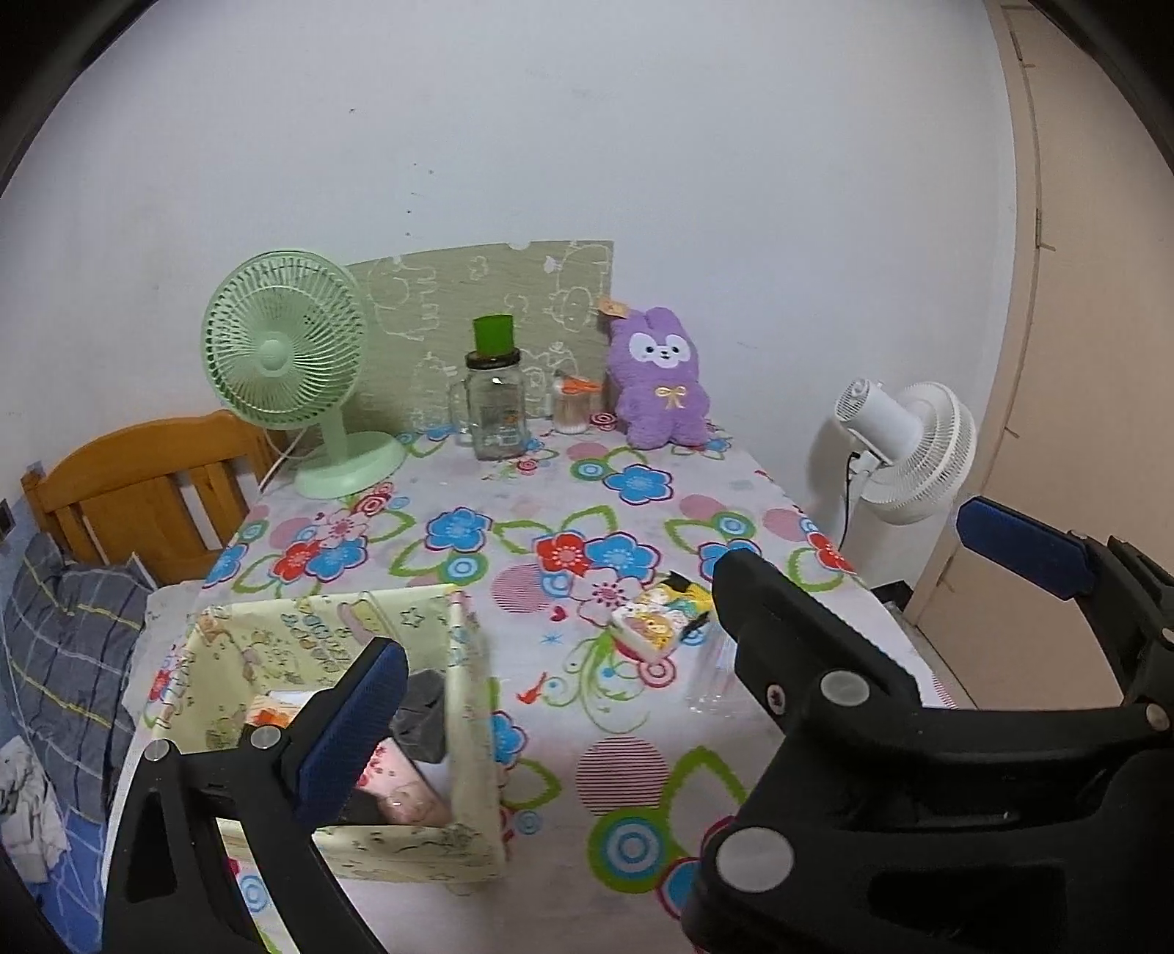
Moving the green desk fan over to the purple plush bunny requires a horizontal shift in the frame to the right.
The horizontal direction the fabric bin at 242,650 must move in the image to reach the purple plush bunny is right.
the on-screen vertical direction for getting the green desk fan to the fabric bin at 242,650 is down
